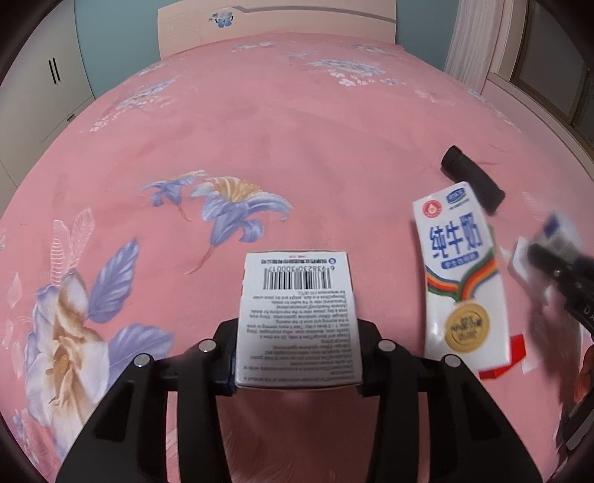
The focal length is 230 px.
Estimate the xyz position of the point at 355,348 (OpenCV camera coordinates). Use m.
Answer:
(0.019, 0.035, 0.070)

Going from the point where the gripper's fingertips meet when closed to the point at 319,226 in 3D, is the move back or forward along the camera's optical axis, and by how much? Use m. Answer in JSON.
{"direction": "forward", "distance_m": 0.031}

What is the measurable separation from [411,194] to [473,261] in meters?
0.103

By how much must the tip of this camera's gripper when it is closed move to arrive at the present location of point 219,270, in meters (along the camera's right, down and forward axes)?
(-0.051, -0.020, 0.009)

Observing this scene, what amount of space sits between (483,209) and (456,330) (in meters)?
0.172

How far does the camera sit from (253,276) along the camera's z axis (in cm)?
8.6

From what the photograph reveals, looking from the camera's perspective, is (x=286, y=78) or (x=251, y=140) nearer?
(x=251, y=140)

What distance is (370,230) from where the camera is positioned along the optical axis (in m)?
0.162

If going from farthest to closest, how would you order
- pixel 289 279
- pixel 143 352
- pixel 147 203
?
pixel 147 203 → pixel 143 352 → pixel 289 279

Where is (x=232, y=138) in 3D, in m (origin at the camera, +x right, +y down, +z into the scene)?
(-0.075, -0.122, 0.227)

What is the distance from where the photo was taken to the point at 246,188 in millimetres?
175

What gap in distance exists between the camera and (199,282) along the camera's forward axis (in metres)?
0.135

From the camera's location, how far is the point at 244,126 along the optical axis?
0.245 meters

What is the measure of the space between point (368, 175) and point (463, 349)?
0.538 ft

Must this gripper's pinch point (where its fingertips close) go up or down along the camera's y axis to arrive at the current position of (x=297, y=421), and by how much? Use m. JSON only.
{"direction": "down", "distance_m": 0.058}

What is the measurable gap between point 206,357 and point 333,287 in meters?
0.053

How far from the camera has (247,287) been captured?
0.084m

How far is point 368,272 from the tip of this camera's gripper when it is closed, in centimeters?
5.0

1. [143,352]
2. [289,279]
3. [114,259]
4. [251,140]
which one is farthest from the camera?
[251,140]

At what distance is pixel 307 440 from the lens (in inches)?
3.48

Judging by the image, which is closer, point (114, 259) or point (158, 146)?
point (114, 259)

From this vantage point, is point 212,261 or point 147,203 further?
point 147,203

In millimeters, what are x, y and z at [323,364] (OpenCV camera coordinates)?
(8, 38, 67)

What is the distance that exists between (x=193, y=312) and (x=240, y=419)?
70 mm

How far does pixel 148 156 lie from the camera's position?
0.213 meters

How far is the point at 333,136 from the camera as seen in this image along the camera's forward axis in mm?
234

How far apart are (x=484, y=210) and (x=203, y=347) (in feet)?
0.895
